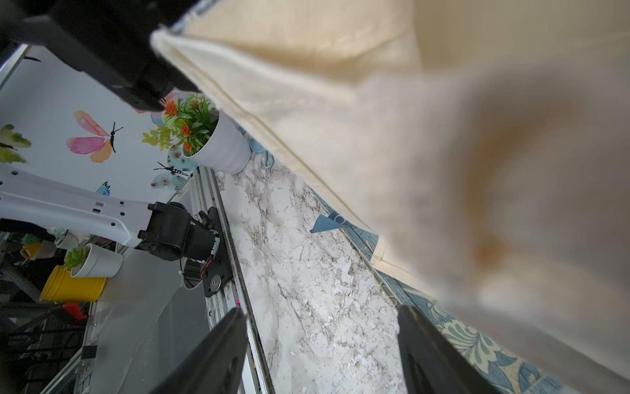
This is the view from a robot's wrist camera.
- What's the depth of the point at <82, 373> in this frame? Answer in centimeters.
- 58.4 centimeters
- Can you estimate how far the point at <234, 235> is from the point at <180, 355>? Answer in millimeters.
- 233 millimeters
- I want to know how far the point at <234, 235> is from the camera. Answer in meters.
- 0.492 meters
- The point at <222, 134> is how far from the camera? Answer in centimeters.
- 49.4 centimeters
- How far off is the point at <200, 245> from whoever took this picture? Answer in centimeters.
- 45.4 centimeters
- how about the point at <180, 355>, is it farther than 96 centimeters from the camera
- nope
